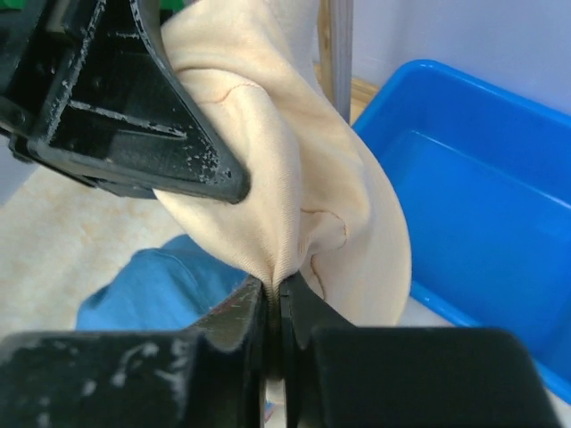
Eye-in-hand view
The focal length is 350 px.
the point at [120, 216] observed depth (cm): 62.6
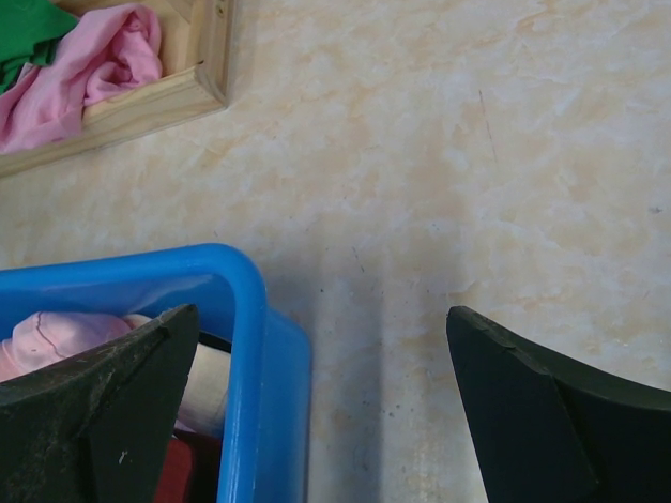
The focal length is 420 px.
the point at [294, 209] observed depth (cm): 37.7
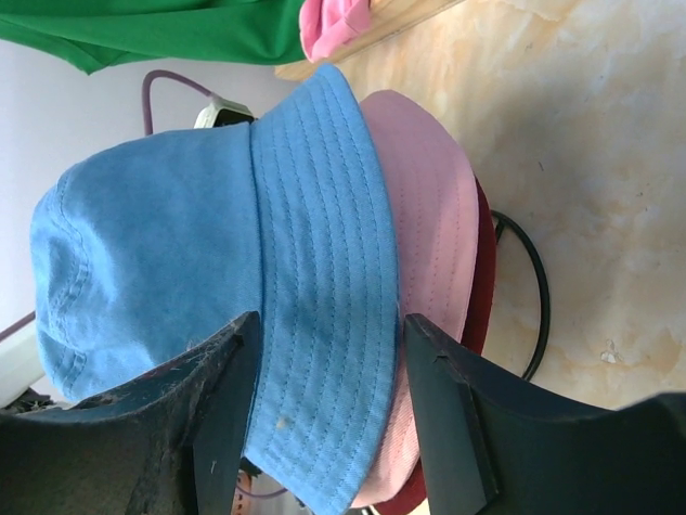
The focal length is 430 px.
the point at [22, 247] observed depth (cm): 70.5
